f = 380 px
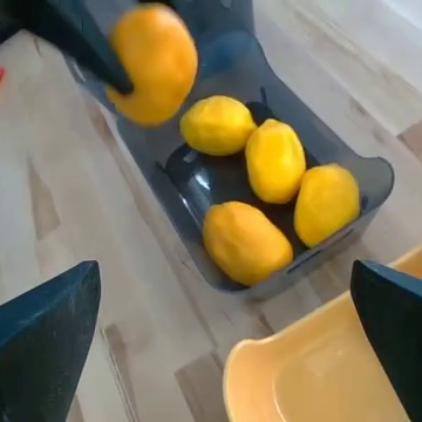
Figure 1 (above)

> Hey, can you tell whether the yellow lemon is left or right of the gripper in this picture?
Right.
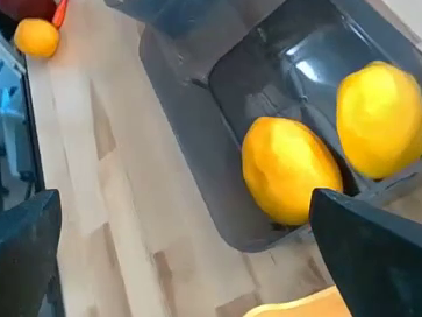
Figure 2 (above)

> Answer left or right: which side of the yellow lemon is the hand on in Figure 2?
Left.
